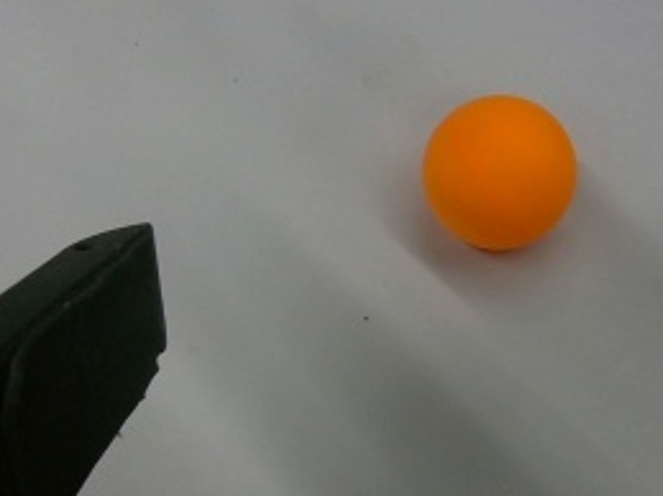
> How much jaw opening does the orange ball require, in mm? Just the number.
38
> How much distance separates the camera from the orange ball, in mm? Just the number.
130
